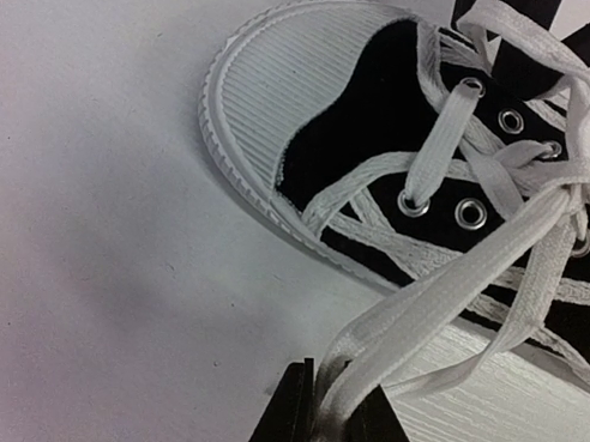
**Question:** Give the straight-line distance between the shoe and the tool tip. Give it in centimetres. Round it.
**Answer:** 7 centimetres

